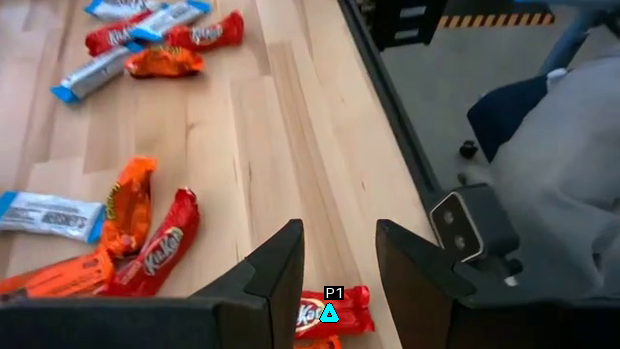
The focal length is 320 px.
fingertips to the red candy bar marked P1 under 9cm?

nope

